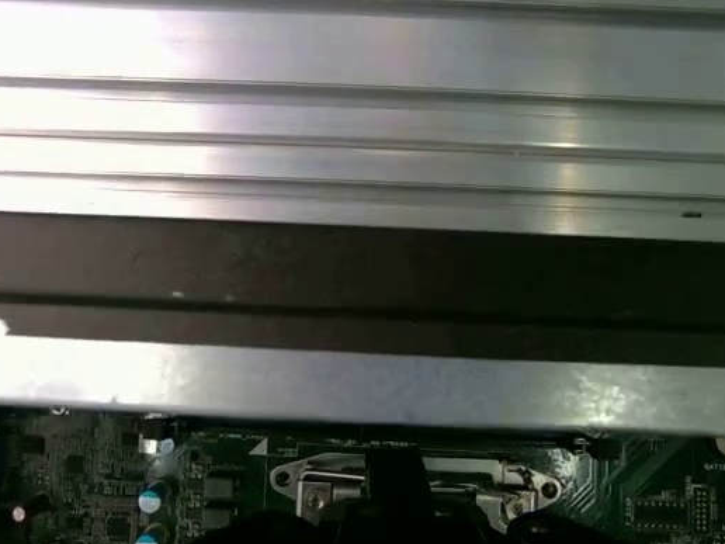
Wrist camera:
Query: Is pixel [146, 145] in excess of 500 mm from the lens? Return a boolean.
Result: false
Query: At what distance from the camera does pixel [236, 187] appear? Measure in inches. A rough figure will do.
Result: 9 in, roughly.
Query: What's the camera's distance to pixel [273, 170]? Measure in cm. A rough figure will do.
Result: Roughly 24 cm.
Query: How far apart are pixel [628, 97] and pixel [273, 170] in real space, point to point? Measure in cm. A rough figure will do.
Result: Close to 15 cm.
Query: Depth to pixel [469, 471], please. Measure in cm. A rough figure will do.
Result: 20 cm or so.
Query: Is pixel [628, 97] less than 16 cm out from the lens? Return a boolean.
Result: false
